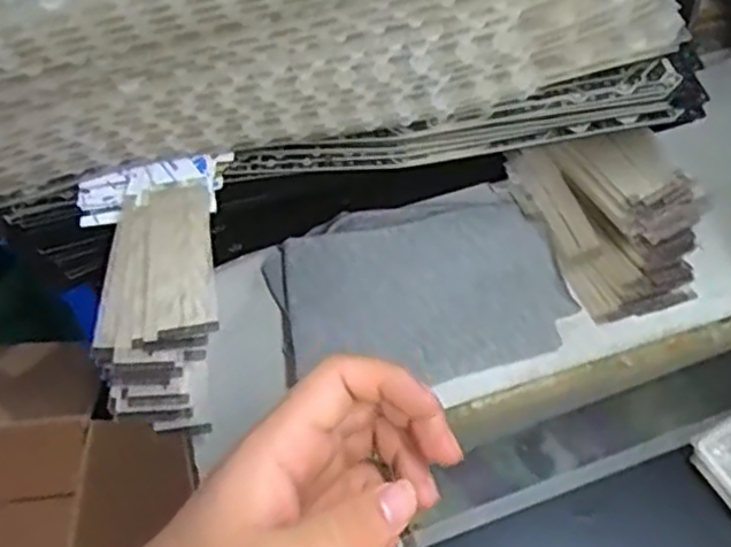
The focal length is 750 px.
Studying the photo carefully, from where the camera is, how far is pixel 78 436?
1060 millimetres

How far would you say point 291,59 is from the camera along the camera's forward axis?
0.357 meters

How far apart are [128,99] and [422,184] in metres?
0.192

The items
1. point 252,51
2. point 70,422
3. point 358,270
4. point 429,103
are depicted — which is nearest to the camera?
point 252,51

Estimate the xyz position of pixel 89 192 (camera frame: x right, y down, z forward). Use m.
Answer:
(-0.142, -0.043, 0.385)

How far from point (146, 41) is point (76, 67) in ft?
0.107

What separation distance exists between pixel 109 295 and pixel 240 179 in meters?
0.089

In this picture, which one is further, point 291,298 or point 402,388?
point 291,298

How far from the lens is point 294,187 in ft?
1.340

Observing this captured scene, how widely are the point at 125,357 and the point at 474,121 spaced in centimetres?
20.5

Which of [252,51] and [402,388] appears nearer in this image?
[402,388]

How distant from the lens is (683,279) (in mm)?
425

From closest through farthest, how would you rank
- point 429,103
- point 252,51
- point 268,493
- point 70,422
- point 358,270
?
point 268,493 < point 252,51 < point 429,103 < point 358,270 < point 70,422

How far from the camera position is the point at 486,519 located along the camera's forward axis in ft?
1.142

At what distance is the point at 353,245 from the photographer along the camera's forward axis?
1.434ft

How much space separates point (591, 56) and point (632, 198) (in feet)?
0.266

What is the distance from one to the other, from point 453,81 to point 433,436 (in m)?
0.179

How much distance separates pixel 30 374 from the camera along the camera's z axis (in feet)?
3.664

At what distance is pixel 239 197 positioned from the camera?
1.288 ft

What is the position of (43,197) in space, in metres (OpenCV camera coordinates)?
(-0.165, -0.040, 0.384)

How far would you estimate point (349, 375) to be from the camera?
0.290m

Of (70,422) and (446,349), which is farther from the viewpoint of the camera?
(70,422)

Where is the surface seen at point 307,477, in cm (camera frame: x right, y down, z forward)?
(-2.1, 7.3, 28.7)
